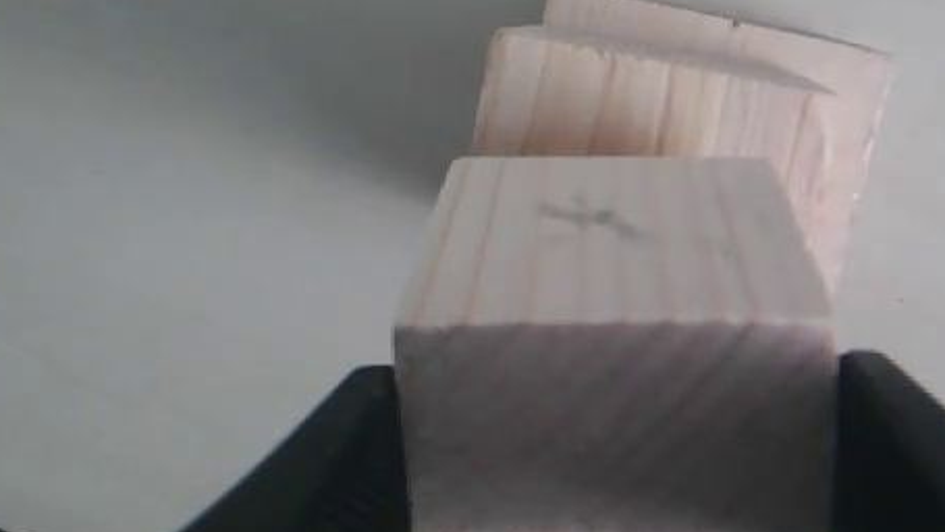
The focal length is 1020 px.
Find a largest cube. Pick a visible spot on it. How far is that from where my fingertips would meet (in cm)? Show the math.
Where the fingertips would meet: pixel (614, 441), depth ~ 12.0 cm
Largest cube: pixel (615, 360), depth ~ 11.2 cm
Ahead = object depth - fingertip depth = 11.2 - 12.0 = -0.8 cm
Right of the fingertips ~ 0.0 cm
Down from the fingertips ~ -1.1 cm
Distance = sqrt(ahead**2 + right**2 + down**2) = sqrt((-0.8)**2 + 0.0**2 + (-1.1)**2) = 1.4 cm
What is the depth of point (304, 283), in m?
0.331
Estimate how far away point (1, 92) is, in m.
0.330
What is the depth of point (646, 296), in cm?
11.4
